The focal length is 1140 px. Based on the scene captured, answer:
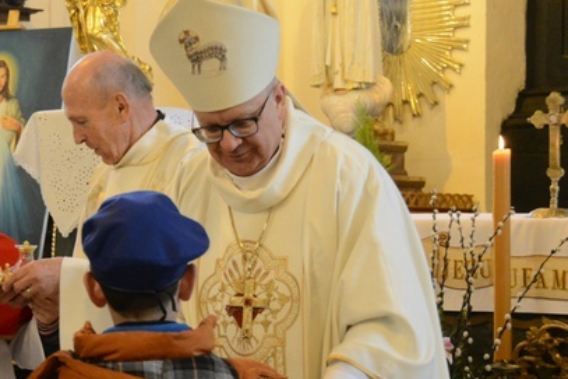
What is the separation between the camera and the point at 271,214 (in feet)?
8.61

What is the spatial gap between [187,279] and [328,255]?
2.47 feet

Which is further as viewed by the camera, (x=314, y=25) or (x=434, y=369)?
(x=314, y=25)

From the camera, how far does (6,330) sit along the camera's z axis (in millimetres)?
2808

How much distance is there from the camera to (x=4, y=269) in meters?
2.58

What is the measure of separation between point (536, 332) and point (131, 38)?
666 centimetres

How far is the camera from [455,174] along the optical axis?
10271 millimetres

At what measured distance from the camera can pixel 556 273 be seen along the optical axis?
4.89 meters

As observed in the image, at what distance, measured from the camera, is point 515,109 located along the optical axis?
10289mm

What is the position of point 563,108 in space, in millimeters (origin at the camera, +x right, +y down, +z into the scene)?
(2337, -677, 9818)

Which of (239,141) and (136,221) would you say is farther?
(239,141)

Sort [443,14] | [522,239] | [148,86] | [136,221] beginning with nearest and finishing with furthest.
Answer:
[136,221] → [148,86] → [522,239] → [443,14]

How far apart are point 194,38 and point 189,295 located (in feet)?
3.21

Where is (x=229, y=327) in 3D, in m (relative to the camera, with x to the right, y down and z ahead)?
(-0.13, 0.32, 2.64)

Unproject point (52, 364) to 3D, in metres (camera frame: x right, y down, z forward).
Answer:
(-0.37, 0.28, 1.78)

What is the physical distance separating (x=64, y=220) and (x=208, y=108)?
2.84 metres

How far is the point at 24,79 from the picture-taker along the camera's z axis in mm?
6189

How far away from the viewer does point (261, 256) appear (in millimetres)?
2618

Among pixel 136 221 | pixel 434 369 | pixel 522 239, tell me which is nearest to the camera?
pixel 136 221

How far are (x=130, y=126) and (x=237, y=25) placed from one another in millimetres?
805

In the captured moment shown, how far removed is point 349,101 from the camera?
9842 mm

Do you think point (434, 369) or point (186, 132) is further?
point (186, 132)

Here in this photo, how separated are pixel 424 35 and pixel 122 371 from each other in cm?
885
